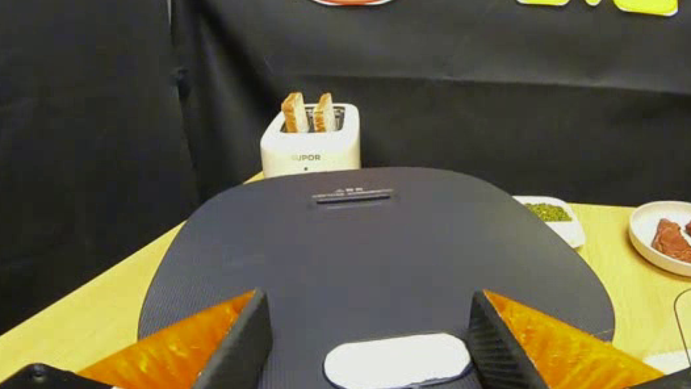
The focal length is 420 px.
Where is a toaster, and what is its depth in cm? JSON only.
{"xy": [310, 139], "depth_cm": 52.3}
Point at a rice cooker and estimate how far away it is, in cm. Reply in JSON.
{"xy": [390, 252], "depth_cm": 20.2}
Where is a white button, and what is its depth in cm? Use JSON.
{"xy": [396, 360], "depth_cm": 12.9}
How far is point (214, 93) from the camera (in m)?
0.889
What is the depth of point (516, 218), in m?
0.229
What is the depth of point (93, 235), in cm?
76.9
